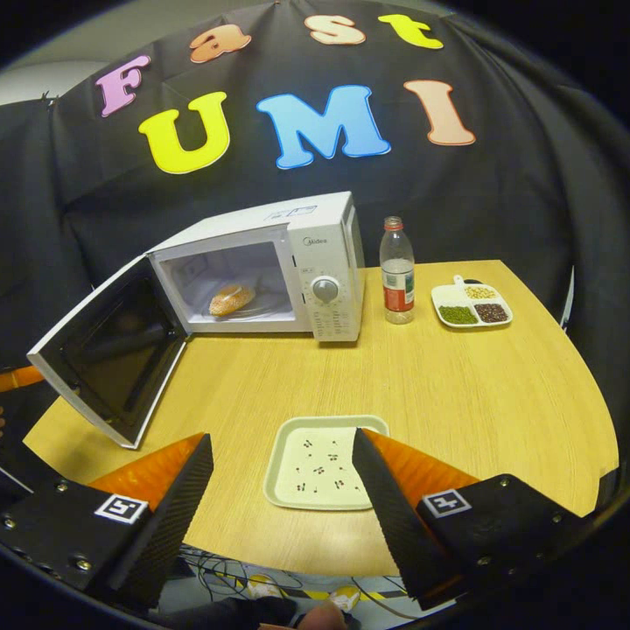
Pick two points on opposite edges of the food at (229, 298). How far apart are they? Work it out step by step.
True size ≈ 11.1 cm
Endpoints: (209, 309), (251, 288)
Size in pixels = √((251 − 209)² + (309 − 288)²) = 47 px
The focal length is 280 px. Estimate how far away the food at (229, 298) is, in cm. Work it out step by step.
Depth = focal length × true size ÷ size in pixels = 280 × 11.1 ÷ 47 = 66.1 cm
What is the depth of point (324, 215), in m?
0.41
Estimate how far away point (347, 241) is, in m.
0.40
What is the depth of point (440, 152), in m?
0.52
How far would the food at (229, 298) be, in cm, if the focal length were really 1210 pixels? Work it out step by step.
Depth = focal length × true size ÷ size in pixels = 1210 × 11.1 ÷ 47 = 285.8 cm
